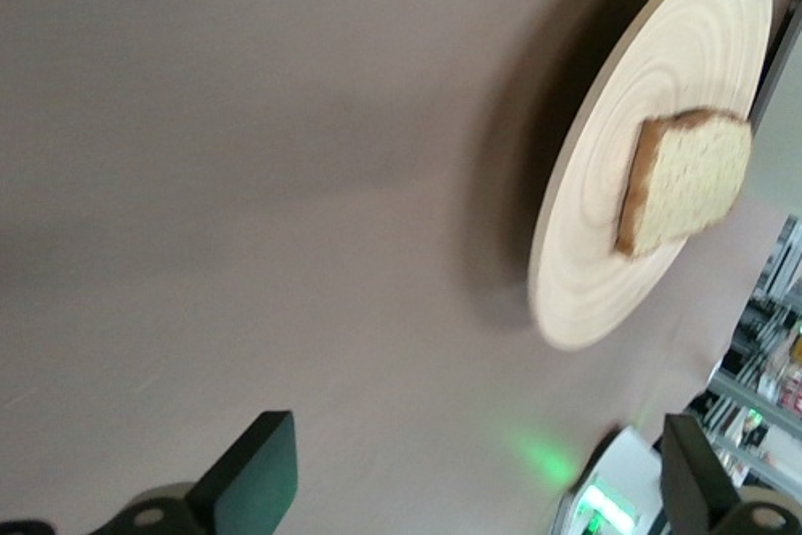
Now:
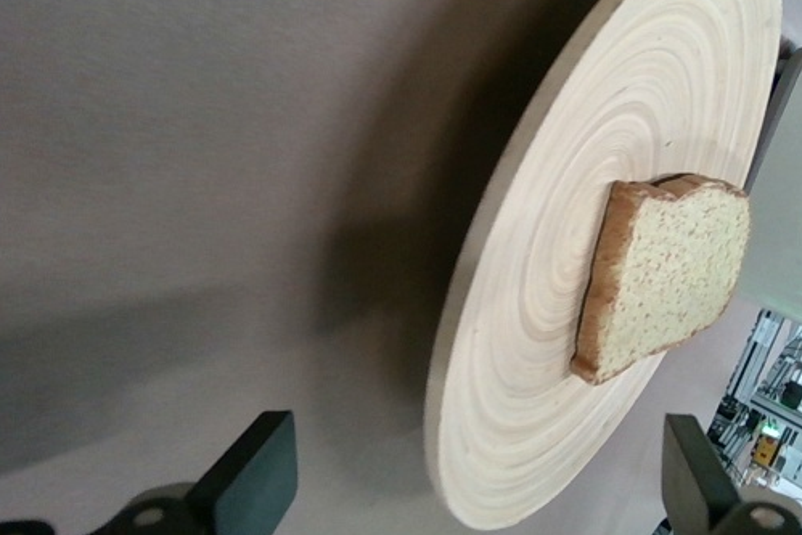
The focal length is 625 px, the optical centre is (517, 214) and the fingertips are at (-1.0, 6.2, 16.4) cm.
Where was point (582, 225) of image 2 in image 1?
[622, 151]
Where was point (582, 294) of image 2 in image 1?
[622, 198]
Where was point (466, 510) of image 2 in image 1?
[548, 336]
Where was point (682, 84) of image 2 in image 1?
[695, 47]
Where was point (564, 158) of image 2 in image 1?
[610, 108]
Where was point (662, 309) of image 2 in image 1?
[682, 208]
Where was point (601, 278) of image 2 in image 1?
[636, 187]
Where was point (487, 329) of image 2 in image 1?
[560, 222]
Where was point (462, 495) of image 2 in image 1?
[544, 326]
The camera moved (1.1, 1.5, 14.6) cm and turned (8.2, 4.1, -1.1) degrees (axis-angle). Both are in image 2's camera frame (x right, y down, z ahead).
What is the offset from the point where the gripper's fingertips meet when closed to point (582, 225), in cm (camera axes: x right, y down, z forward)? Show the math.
In image 1: (622, 151)
Lens distortion: small, but the parallax is too slight for a reliable depth
Estimated depth ~ 31.0 cm
Right of the camera = (x - centre x) * depth / focal length = (582 - 517) * 31.0 / 625 = 3.2 cm
Down from the camera = (y - centre y) * depth / focal length = (225 - 214) * 31.0 / 625 = 0.5 cm
Offset = (right, down, depth) - fingertips = (3.2, 0.5, 31.0) - (-1.0, 6.2, 16.4) = (4.2, -5.7, 14.6) cm
If I closed now, would that point be between the fingertips? no
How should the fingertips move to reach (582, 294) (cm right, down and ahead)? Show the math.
In image 1: (622, 198)
Lens distortion: small
Corrected for the turn = (622, 198) rotated by (-8.2, -4.1, 1.1) degrees = (576, 289)
Disparity in x = 576 - 582 = -6 px, too small to triangulate
Estimated depth ~ 33.8 cm
Right of the camera = (x - centre x) * depth / focal length = (582 - 517) * 33.8 / 625 = 3.5 cm
Down from the camera = (y - centre y) * depth / focal length = (294 - 214) * 33.8 / 625 = 4.3 cm
Offset = (right, down, depth) - fingertips = (3.5, 4.3, 33.8) - (-1.0, 6.2, 16.4) = (4.5, -1.9, 17.4) cm
If I closed now, would that point be between the fingertips? no
